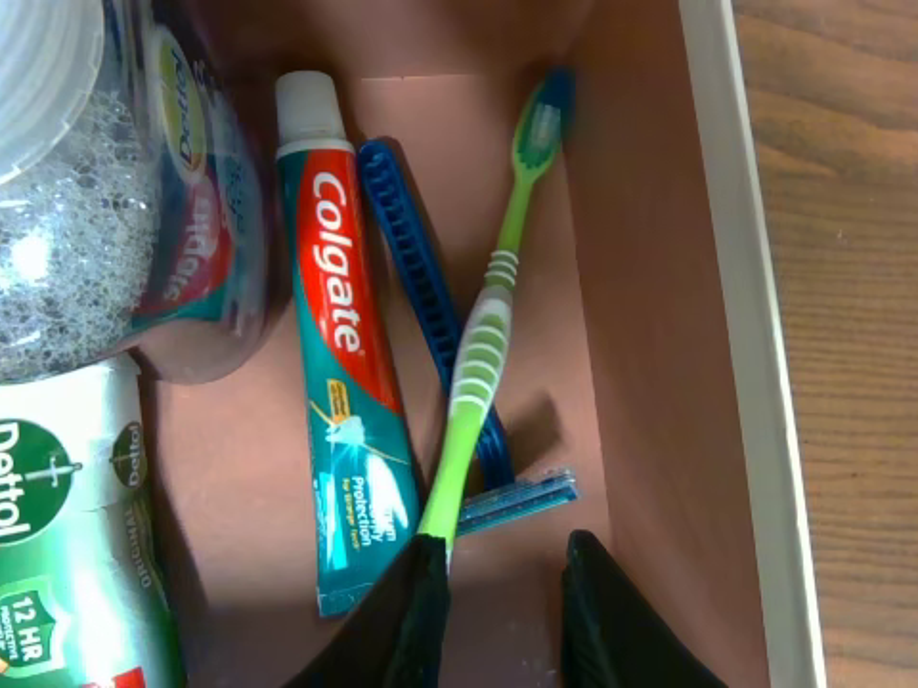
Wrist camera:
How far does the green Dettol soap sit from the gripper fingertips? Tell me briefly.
0.112 meters from the fingertips.
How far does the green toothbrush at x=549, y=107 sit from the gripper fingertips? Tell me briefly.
0.143 meters from the fingertips.
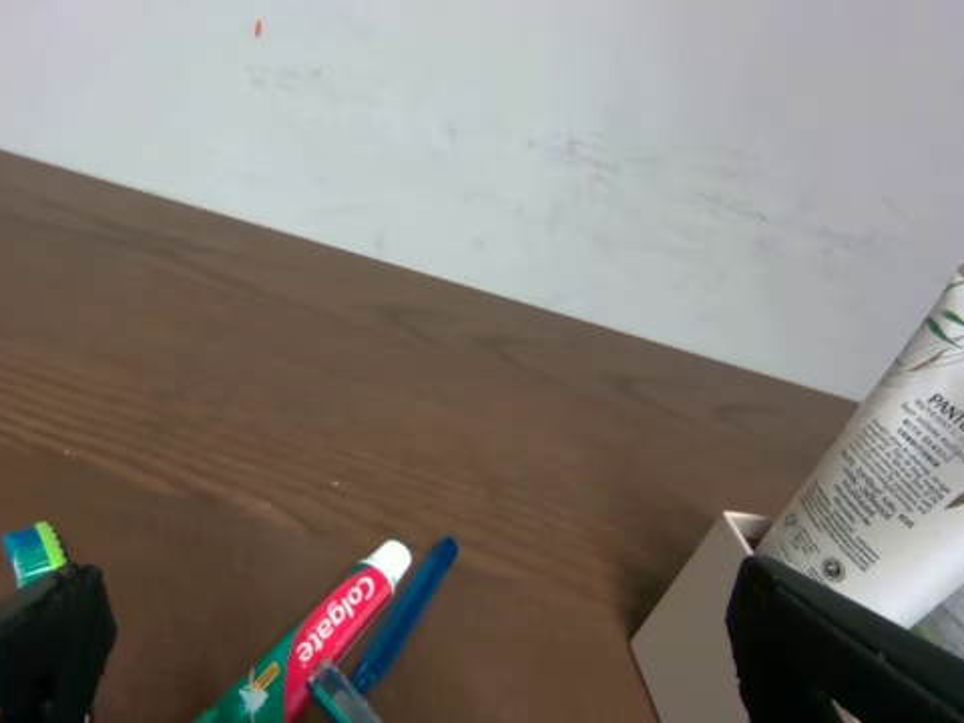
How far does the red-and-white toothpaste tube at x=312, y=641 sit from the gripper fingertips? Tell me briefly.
0.177 meters from the fingertips.
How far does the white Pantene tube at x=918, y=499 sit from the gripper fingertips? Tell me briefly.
0.194 meters from the fingertips.
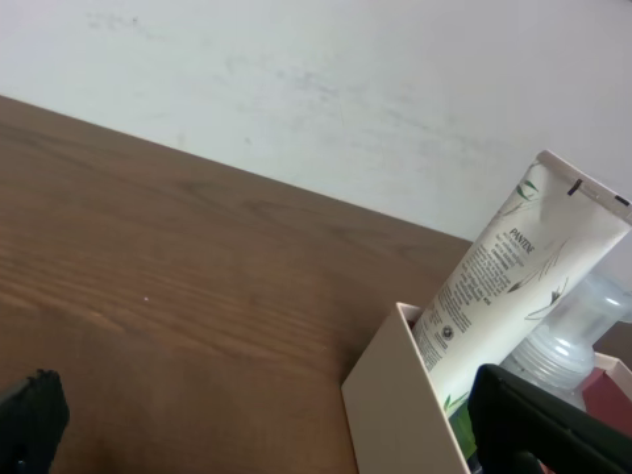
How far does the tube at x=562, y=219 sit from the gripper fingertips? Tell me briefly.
0.190 meters from the fingertips.
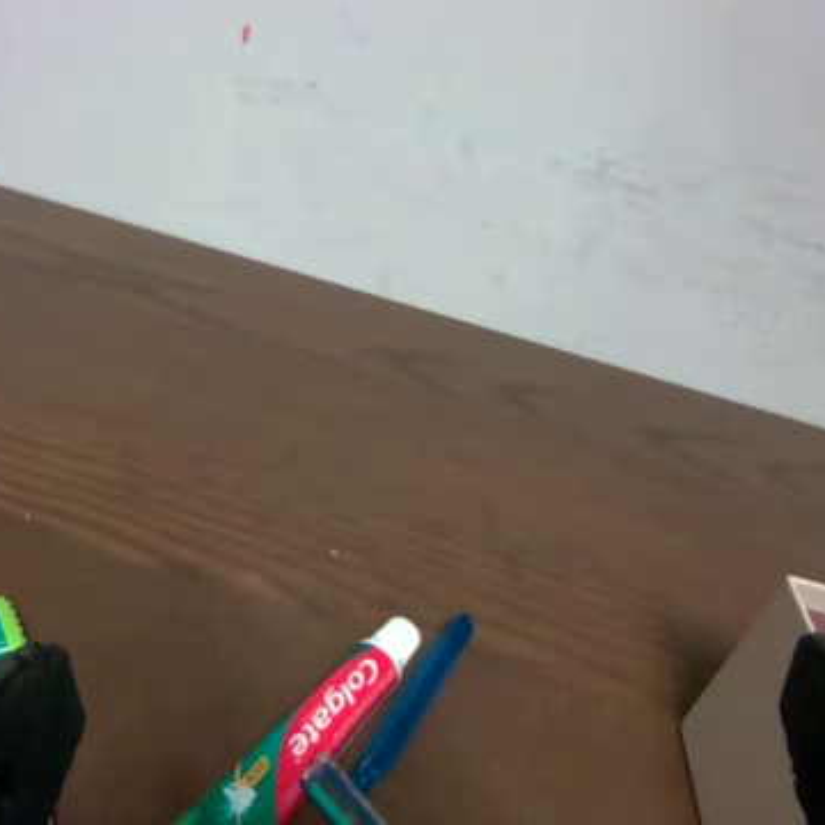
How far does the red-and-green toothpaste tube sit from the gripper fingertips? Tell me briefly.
0.171 meters from the fingertips.
